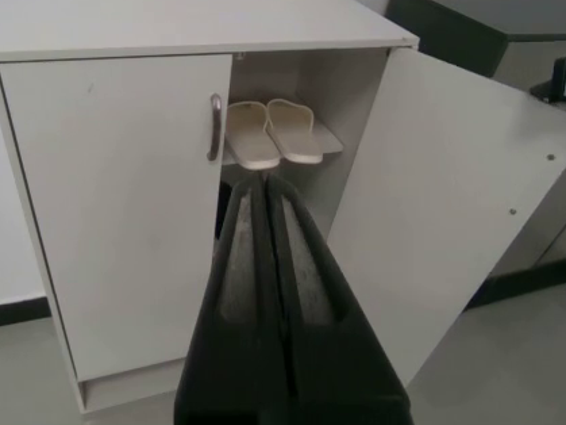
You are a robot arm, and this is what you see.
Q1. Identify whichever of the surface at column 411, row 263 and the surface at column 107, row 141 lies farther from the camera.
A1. the surface at column 411, row 263

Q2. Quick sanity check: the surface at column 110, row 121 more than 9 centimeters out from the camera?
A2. yes

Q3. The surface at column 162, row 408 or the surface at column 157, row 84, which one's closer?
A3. the surface at column 157, row 84

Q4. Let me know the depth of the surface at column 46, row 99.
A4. 19.7 centimeters

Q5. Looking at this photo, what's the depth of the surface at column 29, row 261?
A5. 41.2 centimeters

